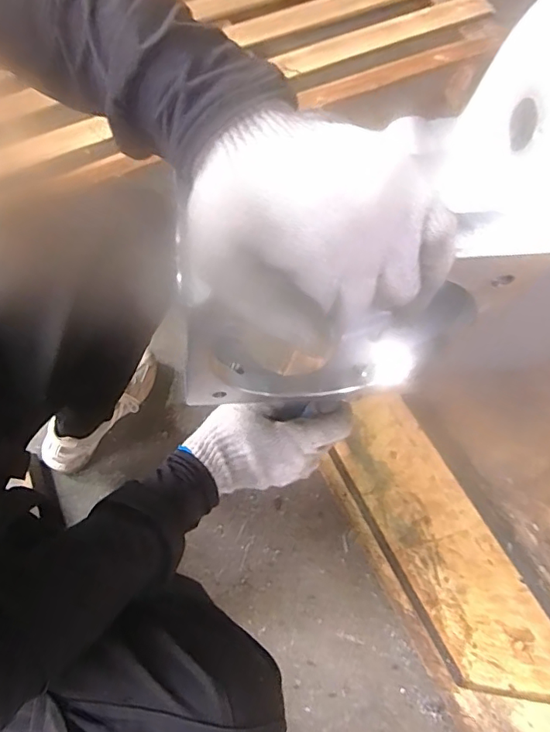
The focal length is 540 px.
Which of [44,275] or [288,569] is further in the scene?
[44,275]

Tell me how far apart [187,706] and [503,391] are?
0.343m

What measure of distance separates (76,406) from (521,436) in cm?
88.0

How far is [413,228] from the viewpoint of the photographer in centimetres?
26.3

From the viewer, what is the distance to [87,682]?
360mm

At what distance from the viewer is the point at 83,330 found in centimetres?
112.7

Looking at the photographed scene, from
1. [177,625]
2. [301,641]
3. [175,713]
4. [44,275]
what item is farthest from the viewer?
[44,275]

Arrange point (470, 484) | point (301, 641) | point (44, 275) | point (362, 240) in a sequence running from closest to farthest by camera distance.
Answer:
point (362, 240), point (470, 484), point (301, 641), point (44, 275)

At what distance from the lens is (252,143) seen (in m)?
0.256

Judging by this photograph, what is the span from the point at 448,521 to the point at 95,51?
1.966 feet

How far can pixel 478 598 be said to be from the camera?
0.678 m

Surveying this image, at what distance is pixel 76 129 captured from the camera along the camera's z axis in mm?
1018

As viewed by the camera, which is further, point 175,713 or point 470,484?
point 470,484

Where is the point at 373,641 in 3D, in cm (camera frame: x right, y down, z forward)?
(14.2, 43.2, 83.6)

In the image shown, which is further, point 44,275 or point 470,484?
point 44,275

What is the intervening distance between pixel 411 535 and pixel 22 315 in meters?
0.852

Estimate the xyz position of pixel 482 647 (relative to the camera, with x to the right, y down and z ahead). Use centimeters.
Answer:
(25.1, 36.2, 71.1)

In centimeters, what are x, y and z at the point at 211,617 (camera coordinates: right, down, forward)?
(-5.6, 21.2, 42.6)

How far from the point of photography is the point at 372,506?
830 mm

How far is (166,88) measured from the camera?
0.843 ft

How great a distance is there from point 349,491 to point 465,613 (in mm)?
228

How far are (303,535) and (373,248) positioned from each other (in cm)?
72.1

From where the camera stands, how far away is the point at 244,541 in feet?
2.831
